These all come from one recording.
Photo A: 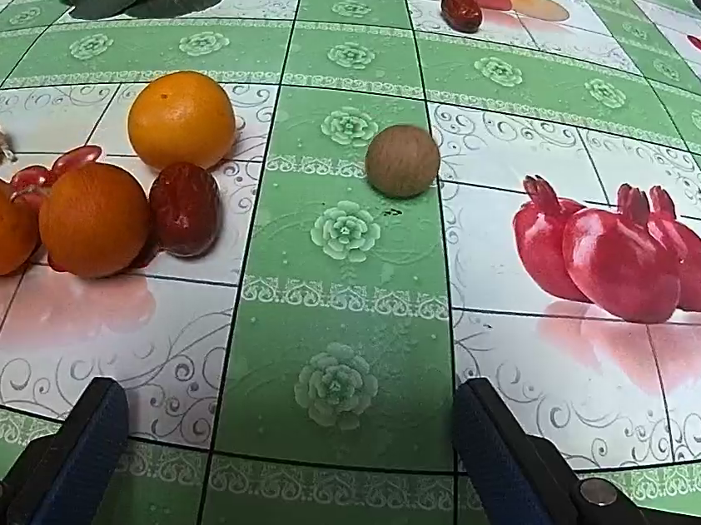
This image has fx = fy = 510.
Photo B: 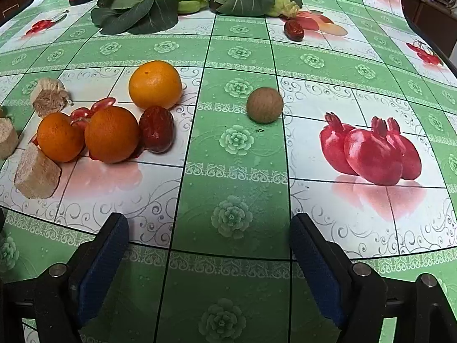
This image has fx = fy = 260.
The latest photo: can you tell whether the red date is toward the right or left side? left
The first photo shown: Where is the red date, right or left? left
